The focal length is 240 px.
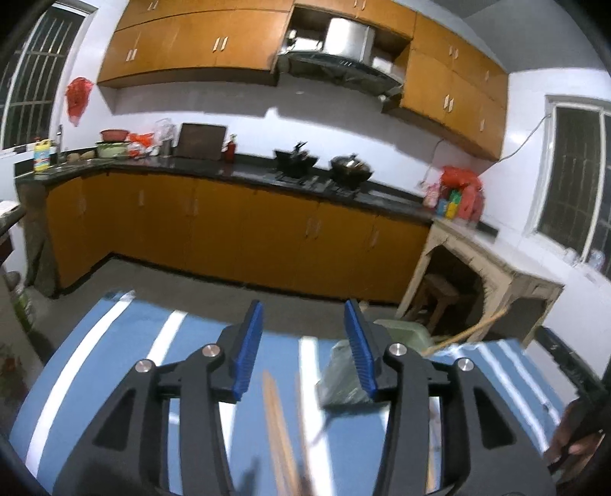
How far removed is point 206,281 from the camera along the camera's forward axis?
1.573 m

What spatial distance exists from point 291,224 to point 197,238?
0.627 m

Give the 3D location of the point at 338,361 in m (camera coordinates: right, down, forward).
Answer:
(0.043, 0.144, 0.274)

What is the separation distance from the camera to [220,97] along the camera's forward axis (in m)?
1.545

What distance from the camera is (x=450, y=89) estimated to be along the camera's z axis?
1237mm

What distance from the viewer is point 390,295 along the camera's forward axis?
169.2cm

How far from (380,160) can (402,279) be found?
1.007 meters

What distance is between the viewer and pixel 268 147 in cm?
174.1

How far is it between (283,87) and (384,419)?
2042mm

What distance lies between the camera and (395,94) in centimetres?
139.8

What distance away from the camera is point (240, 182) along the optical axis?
1.299 meters

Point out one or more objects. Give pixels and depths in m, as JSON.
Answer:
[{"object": "blue striped table", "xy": [115, 343], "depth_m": 0.286}]

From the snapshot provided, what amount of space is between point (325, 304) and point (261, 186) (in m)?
0.923

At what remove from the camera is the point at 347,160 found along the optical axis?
1.507 m

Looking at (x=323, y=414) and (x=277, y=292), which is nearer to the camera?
(x=323, y=414)

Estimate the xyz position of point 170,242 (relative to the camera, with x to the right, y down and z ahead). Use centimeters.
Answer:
(-92.7, -4.5, 142.3)

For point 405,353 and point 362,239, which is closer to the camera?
point 405,353

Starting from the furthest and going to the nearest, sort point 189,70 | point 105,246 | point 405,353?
point 105,246 > point 189,70 > point 405,353
